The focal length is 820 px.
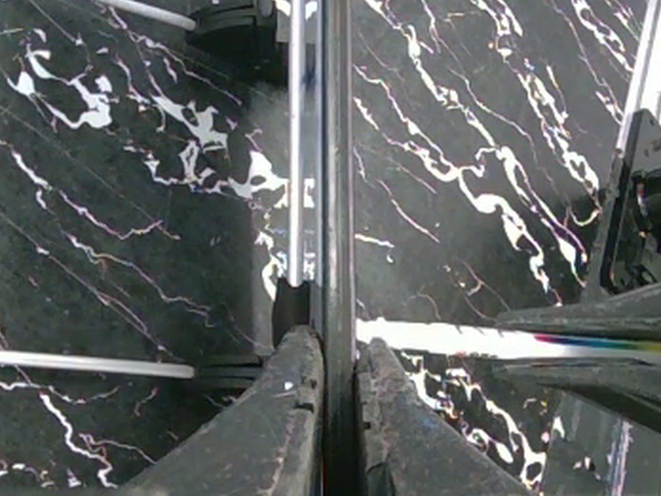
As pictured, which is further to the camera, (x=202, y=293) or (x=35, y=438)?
(x=202, y=293)

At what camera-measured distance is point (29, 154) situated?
12.15 inches

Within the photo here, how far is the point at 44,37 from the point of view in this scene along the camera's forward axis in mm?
326

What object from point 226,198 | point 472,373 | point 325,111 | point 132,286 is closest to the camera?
point 325,111

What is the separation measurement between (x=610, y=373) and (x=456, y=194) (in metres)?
0.237

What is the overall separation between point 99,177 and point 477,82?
0.290m

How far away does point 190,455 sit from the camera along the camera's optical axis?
8.7 centimetres

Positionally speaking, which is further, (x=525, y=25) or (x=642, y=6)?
(x=642, y=6)

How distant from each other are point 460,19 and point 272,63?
0.197 metres

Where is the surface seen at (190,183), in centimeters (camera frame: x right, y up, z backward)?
(-6.0, 2.8, -35.6)

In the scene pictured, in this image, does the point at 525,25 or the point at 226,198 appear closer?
the point at 226,198

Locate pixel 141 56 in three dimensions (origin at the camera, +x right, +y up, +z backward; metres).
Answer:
(-0.081, 0.082, -0.355)

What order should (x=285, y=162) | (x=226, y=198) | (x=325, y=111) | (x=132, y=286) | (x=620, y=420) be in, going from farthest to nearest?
(x=620, y=420) → (x=285, y=162) → (x=226, y=198) → (x=132, y=286) → (x=325, y=111)

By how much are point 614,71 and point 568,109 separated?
102 millimetres

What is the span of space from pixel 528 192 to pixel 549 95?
0.314 ft

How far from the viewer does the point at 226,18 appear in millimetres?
373

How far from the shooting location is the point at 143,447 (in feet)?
1.016

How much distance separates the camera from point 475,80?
0.531 m

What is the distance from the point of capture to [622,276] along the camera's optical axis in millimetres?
579

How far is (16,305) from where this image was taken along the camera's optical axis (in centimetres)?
29.1

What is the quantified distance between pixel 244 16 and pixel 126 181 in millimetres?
98

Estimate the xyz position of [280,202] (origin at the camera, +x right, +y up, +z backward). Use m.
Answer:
(-0.023, 0.021, -0.388)

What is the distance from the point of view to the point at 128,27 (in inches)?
13.96
